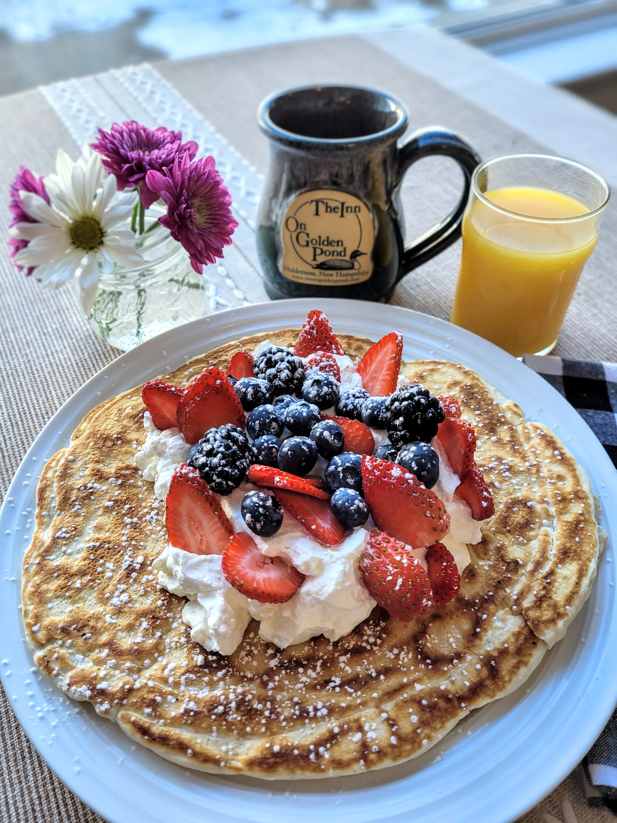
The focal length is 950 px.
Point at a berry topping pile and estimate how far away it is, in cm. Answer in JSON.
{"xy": [339, 448], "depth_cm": 38.4}
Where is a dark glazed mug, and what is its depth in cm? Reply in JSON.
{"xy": [346, 193], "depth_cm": 45.2}
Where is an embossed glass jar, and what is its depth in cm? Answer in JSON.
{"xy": [147, 290], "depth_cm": 47.2}
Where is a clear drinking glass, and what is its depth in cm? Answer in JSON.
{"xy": [525, 248], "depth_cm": 46.2}
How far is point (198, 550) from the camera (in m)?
0.370
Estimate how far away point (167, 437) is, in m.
0.407
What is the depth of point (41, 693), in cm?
34.9
